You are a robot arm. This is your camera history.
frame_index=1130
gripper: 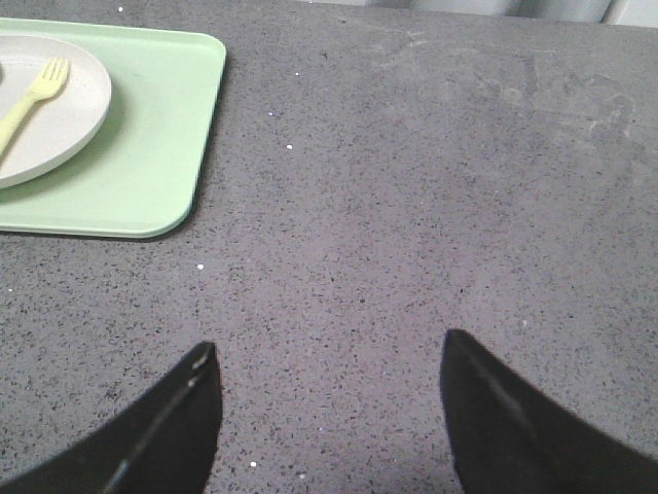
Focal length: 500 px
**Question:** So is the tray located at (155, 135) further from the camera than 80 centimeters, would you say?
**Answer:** Nope.

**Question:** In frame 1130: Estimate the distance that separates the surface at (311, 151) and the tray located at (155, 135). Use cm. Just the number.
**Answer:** 13.5

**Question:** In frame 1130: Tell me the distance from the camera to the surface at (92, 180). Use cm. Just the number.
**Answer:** 40.3

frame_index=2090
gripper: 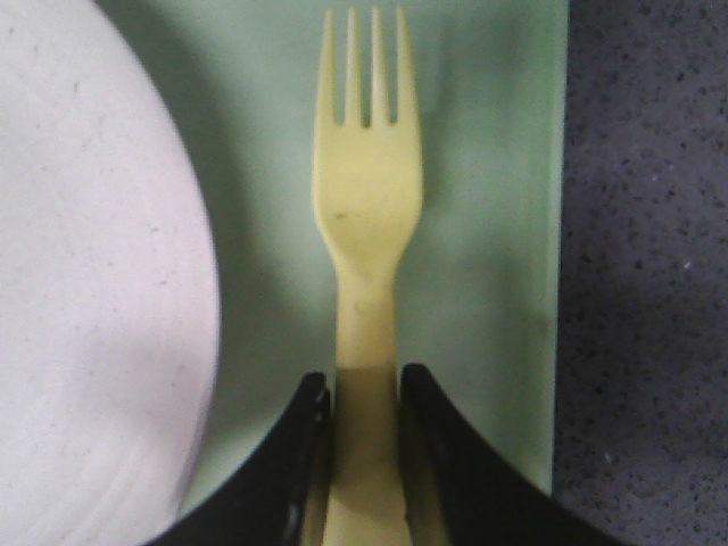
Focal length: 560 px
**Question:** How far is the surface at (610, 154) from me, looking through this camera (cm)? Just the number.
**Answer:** 15.2

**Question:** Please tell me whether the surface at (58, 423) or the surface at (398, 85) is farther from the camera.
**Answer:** surface at (58, 423)

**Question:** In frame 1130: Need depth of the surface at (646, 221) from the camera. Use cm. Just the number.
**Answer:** 42.3

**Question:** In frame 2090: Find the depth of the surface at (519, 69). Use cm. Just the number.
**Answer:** 14.7

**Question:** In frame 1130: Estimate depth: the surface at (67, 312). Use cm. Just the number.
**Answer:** 33.2

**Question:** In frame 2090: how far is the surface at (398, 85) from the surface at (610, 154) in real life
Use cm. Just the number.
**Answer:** 6.5

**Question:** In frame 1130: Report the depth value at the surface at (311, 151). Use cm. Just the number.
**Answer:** 44.5

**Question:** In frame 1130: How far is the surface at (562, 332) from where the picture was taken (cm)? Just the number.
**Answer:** 35.0

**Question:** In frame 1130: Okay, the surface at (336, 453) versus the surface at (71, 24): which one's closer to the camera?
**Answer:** surface at (336, 453)

